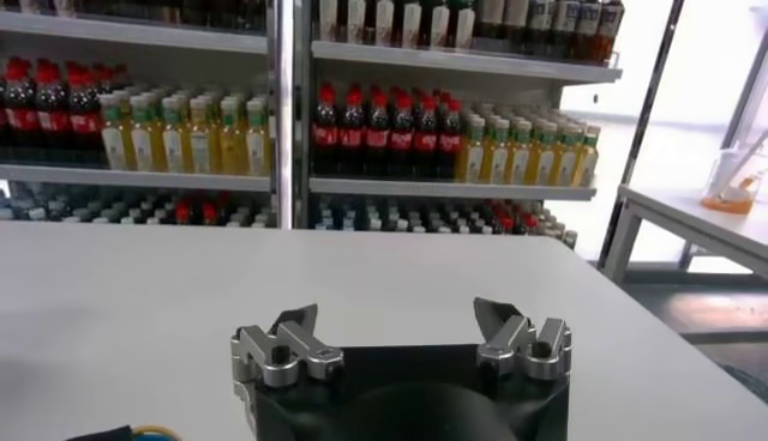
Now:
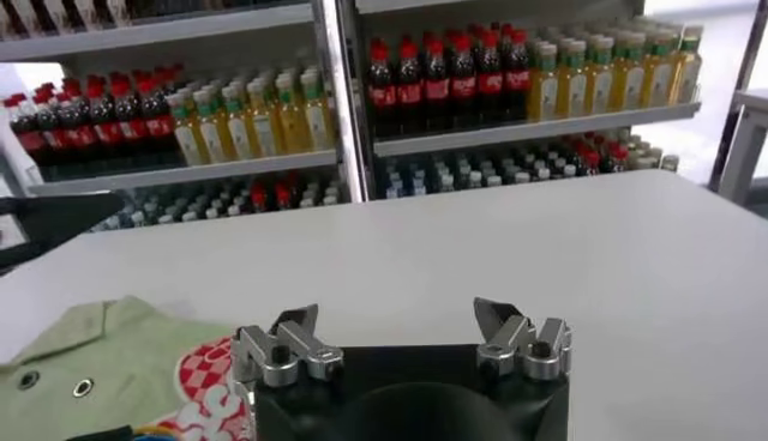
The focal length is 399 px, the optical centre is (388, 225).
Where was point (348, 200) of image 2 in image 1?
[278, 228]
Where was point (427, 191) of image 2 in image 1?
[357, 230]
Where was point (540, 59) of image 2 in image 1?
[470, 128]
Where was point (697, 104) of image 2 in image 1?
[594, 190]
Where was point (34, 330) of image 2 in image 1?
out of view
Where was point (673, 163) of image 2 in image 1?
[573, 238]
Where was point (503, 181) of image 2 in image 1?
[427, 231]
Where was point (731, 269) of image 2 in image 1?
[590, 324]
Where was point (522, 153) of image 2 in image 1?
[448, 210]
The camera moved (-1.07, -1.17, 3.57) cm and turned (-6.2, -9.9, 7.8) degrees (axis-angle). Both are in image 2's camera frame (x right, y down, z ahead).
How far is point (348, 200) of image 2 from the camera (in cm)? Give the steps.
Match in image 1: (278, 228)
Lens distortion: small
With the camera's turn undone = (278, 228) rotated by (6.2, 9.9, -7.8) degrees = (348, 195)
Shift in y = 195 - 200 = -5 px, too small to triangulate
Depth by eye ≈ 107.7 cm
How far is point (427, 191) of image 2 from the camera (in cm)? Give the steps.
Match in image 1: (357, 230)
Lens distortion: small
With the camera's turn undone = (357, 230) rotated by (6.2, 9.9, -7.8) degrees = (424, 186)
Shift in y = 186 - 191 = -5 px, too small to triangulate
Depth by eye ≈ 120.8 cm
